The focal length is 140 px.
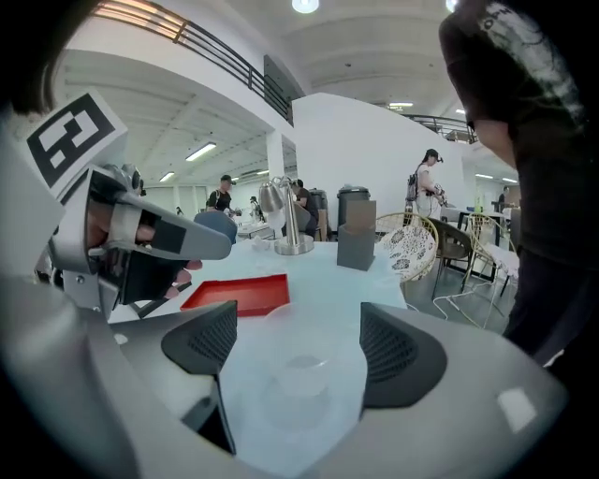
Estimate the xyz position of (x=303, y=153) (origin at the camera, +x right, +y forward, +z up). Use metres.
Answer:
(0.124, 2.968, 1.887)

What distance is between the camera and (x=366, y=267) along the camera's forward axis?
1.000ft

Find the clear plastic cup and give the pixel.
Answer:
(299, 375)

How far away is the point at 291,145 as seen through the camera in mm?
3092

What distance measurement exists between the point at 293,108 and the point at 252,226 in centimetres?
316.8

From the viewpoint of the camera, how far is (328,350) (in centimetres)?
13.9

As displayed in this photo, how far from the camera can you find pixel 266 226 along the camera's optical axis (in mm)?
2301

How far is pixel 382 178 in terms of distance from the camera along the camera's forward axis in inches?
95.93

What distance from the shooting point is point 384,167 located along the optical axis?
7.814ft

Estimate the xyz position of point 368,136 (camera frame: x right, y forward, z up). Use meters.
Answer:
(1.422, 2.354, 2.040)

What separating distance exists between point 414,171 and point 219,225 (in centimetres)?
334.5

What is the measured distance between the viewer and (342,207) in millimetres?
2374

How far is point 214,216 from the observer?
1.20m

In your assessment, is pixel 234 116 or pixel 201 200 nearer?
pixel 234 116

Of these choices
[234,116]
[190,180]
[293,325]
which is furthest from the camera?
[190,180]

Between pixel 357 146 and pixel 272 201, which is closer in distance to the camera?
pixel 272 201

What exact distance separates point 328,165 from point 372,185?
0.99 metres

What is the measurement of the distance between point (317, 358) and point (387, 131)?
138.80 inches
